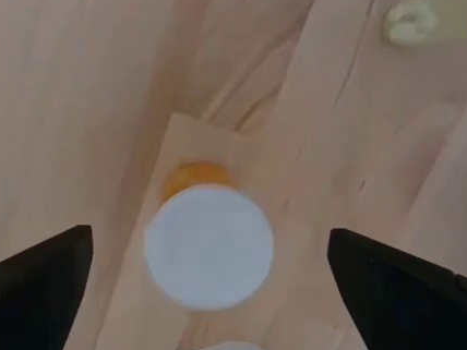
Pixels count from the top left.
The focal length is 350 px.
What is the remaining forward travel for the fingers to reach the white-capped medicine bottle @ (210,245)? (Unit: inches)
0.4 inches.

